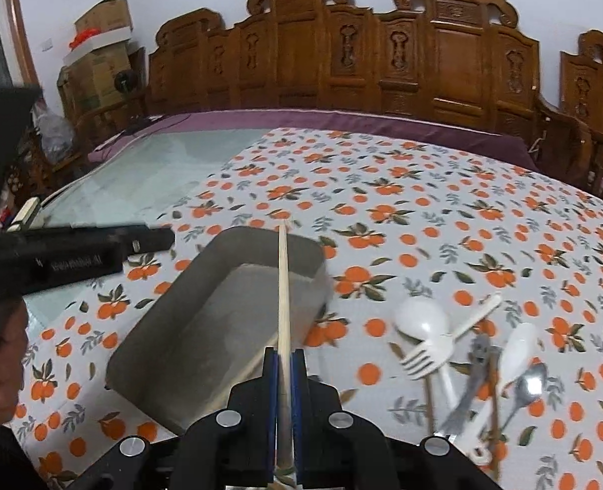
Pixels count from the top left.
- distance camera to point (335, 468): 2.4 in
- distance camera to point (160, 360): 10.0 in
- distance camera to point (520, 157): 32.4 in
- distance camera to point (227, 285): 12.9 in
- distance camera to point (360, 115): 45.0 in
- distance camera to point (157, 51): 59.4 in
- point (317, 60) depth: 47.3 in
